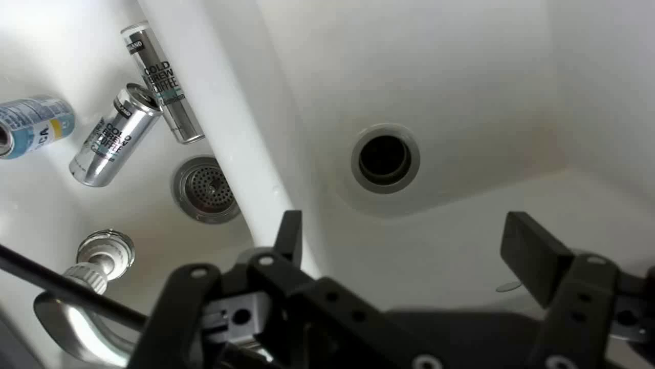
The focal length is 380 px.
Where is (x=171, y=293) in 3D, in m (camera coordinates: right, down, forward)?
(-0.042, 0.029, 0.100)

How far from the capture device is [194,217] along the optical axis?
61.7cm

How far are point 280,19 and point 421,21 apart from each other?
8.15 inches

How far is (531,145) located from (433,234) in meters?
0.219

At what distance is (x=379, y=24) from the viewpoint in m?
0.556

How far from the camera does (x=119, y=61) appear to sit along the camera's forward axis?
0.525 meters

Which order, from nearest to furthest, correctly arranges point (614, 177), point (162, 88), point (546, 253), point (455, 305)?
point (546, 253), point (455, 305), point (162, 88), point (614, 177)

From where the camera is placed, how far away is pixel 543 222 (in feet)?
1.718

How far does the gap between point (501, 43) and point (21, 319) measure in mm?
737

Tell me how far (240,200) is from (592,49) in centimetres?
49.8

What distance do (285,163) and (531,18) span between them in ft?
1.390

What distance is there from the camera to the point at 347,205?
0.655 m

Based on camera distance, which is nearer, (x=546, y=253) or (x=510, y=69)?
(x=546, y=253)

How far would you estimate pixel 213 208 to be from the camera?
0.615m

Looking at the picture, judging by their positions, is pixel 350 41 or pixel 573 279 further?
pixel 350 41

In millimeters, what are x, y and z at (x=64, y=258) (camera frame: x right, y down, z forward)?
(-377, 103, 532)

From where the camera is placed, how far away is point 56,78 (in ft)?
1.740

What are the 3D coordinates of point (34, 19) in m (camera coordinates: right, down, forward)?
(-0.395, -0.222, 0.502)

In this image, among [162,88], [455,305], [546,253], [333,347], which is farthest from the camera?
[162,88]

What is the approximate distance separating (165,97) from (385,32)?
32.6 centimetres

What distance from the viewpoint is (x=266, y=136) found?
0.387m

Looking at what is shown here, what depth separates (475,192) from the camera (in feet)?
2.094

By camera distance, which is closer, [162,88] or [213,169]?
[162,88]
